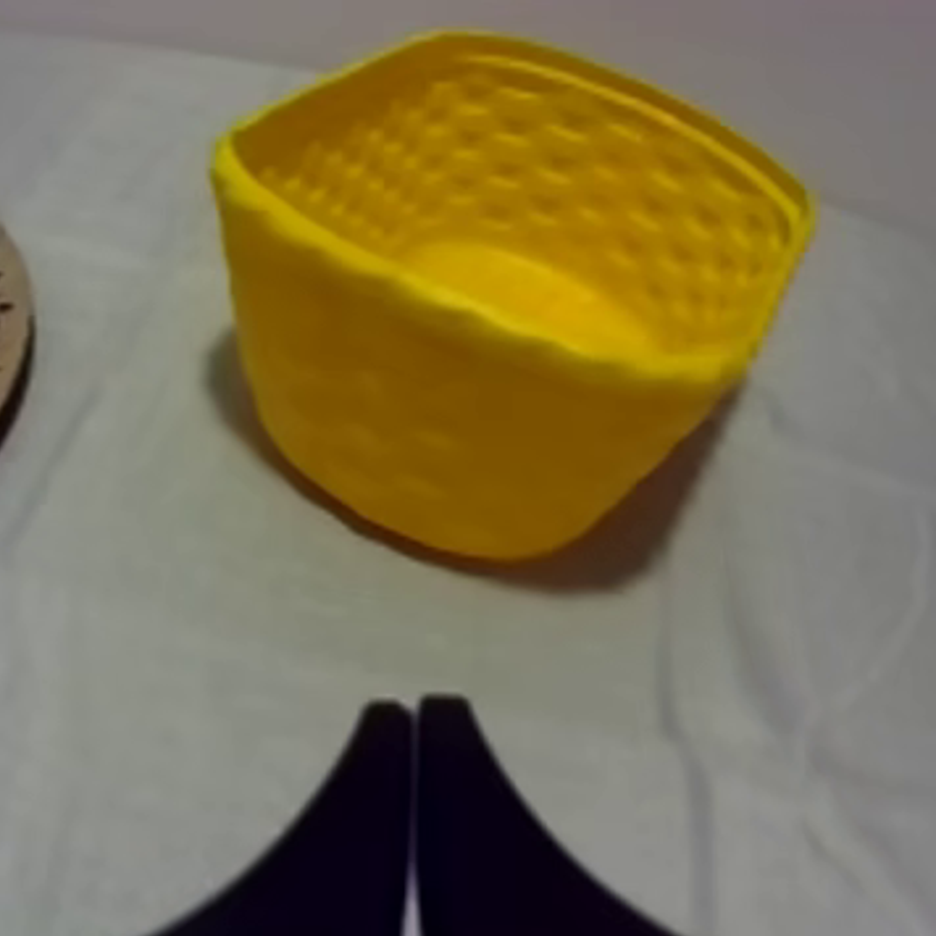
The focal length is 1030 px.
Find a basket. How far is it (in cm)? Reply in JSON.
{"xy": [437, 395], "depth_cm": 29.0}
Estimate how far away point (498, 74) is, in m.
0.425
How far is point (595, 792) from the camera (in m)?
0.298
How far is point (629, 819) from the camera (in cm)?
29.3
